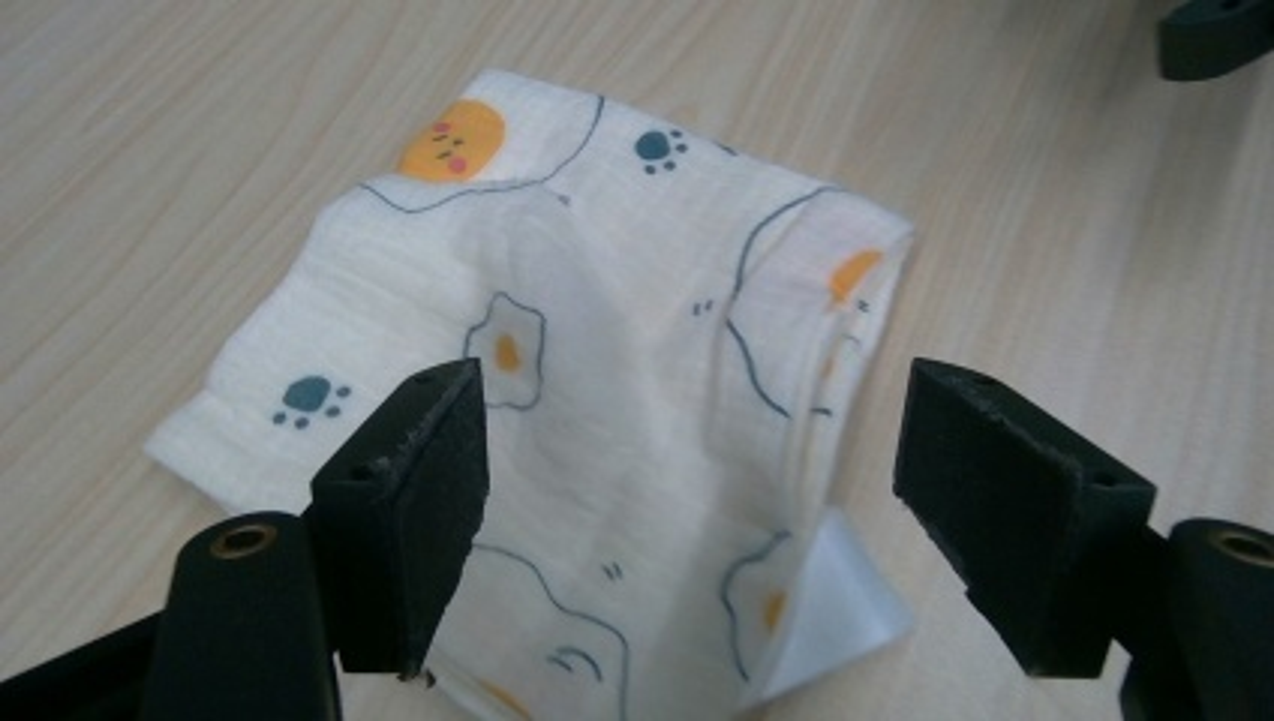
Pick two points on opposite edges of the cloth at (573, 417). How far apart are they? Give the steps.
Real size ≈ 14.5 cm
Edges: (267, 300), (823, 514)
Size in the image = √((823 - 267)² + (514 - 300)²) = 596 px
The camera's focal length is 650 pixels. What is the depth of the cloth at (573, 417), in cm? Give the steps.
Depth = focal length × real size / size in the image = 650 × 14.5 / 596 = 15.8 cm
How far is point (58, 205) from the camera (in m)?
0.207
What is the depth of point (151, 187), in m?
0.208
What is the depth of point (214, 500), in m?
0.152
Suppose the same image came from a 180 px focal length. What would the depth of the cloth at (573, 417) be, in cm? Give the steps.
Depth = focal length × real size / size in the image = 180 × 14.5 / 596 = 4.4 cm
